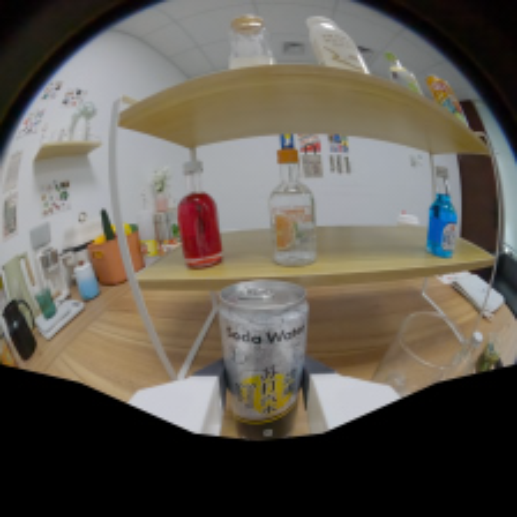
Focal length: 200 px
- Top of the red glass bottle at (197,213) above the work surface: 9.8 in
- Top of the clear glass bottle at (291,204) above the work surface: 9.8 in
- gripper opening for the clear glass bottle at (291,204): 1.4 in
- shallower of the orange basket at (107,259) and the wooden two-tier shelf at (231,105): the wooden two-tier shelf
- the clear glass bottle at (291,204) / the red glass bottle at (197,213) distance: 3.1 in
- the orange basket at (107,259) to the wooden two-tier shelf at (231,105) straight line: 23.7 in
